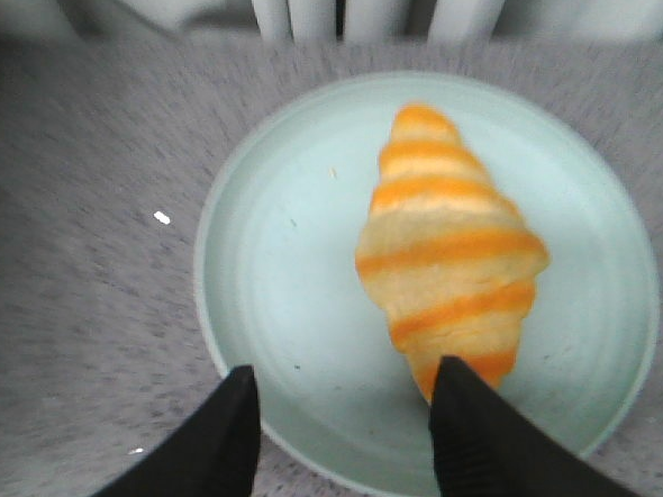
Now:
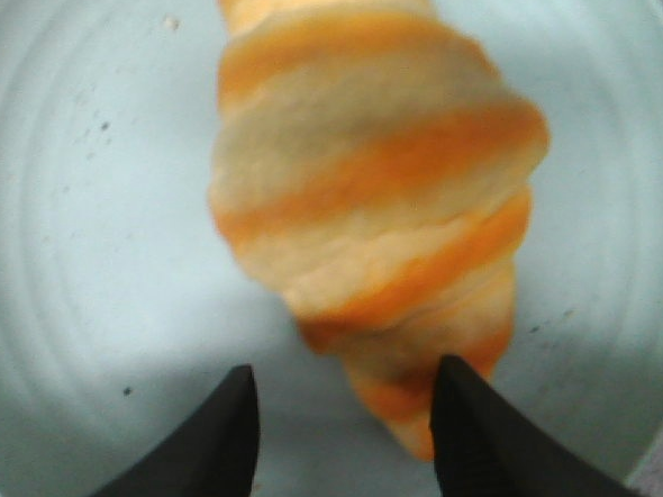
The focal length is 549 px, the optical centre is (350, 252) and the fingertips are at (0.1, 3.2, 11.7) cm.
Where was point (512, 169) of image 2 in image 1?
[521, 263]
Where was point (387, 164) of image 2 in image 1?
[453, 245]
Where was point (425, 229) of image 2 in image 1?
[469, 282]
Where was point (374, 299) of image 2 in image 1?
[436, 313]
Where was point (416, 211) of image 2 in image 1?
[465, 272]
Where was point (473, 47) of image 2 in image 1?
[511, 205]
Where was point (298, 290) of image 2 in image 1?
[396, 302]
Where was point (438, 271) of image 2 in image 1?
[475, 306]
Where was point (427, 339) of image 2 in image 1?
[462, 345]
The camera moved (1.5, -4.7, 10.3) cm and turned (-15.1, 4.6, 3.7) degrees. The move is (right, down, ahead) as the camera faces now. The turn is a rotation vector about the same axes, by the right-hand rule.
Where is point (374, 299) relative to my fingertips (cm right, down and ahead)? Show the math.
Same point in image 1: (436, 313)
Lens distortion: small
Without the rotation = (436, 313) rotated by (15.1, -4.6, -3.7) degrees = (391, 163)
Shift in y = 163 − 299 = -136 px
Pixels from centre = 163 − 252 = -89 px
Depth = (focal length × move down − pixels from centre × move ahead) / shift = (549 × (-4.7) − (-89) × 10.3) / (-136) = (-2580.3 − (-916.7)) / (-136) = -1663.6 / (-136) = 12.2 cm
Right of the camera = (x − centre x) × depth / focal length = (374 − 350) × 12.2 / 549 = 0.5 cm
Down from the camera = (y − centre y) × depth / focal length = (299 − 252) × 12.2 / 549 = 1.0 cm
Offset = (right, down, depth) − fingertips = (0.5, 1.0, 12.2) − (0.1, 3.2, 11.7) = (0.4, -2.2, 0.5) cm
Would closing now pinch that exact spot? no
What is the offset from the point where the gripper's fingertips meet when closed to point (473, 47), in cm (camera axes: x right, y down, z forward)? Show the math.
Same point in image 1: (511, 205)
Lens distortion: small
Without the rotation = (511, 205) rotated by (15.1, -4.6, -3.7) degrees = (464, 45)
Shift in x = 464 − 473 = -9 px, too small to triangulate
Depth ≈ 14.0 cm
Right of the camera = (x − centre x) × depth / focal length = (473 − 350) × 14.0 / 549 = 3.1 cm
Down from the camera = (y − centre y) × depth / focal length = (47 − 252) × 14.0 / 549 = -5.2 cm
Offset = (right, down, depth) − fingertips = (3.1, -5.2, 14.0) − (0.1, 3.2, 11.7) = (3.0, -8.4, 2.3) cm
Would closing now pinch that exact spot? no
